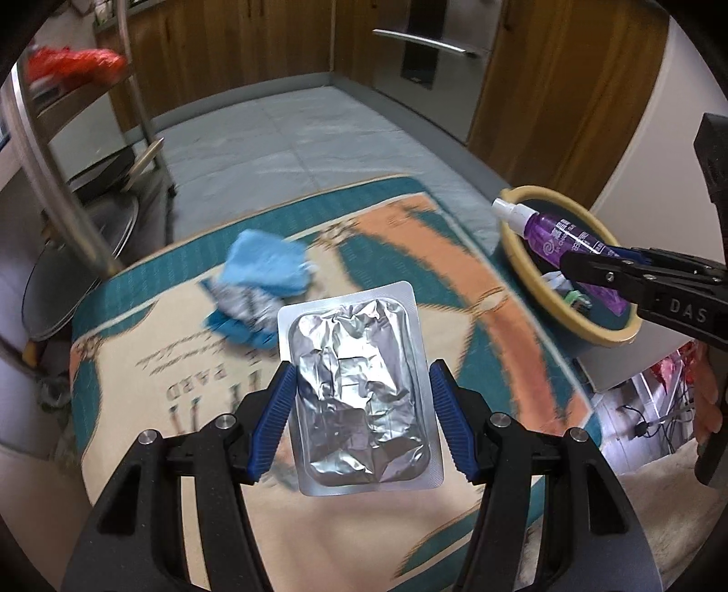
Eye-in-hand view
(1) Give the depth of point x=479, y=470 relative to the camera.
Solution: 2.4 inches from the camera.
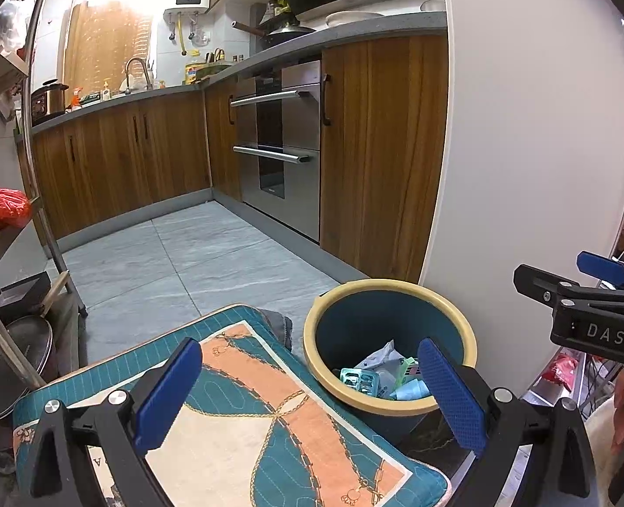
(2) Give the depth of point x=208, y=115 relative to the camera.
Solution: 53.7 inches from the camera.
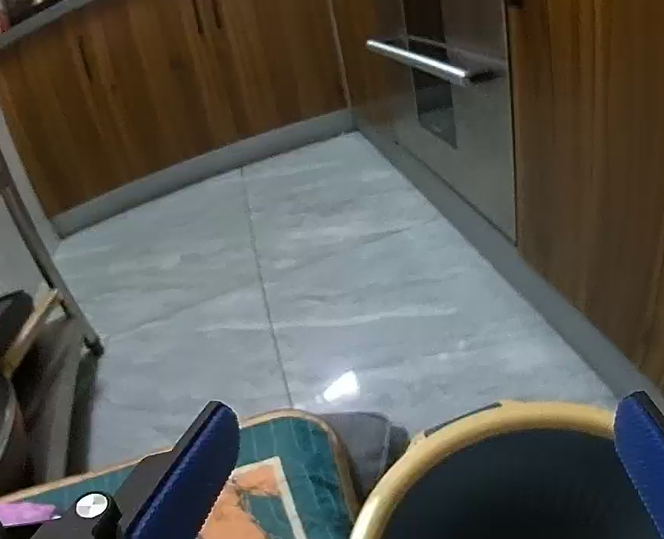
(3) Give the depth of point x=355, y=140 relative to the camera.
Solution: 63.2 inches from the camera.
